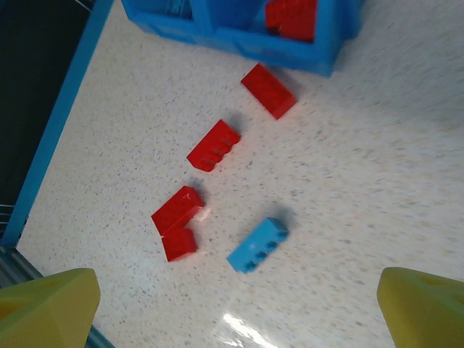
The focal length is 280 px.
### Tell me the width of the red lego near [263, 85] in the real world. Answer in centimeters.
About 3.1 centimetres.

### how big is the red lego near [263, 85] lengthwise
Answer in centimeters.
About 6.6 centimetres, I think.

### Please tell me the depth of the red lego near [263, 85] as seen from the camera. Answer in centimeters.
About 32.5 centimetres.

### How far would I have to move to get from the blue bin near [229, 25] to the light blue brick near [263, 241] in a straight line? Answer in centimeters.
About 25.6 centimetres apart.

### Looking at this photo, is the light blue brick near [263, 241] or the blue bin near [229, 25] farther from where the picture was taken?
The blue bin, by depth.

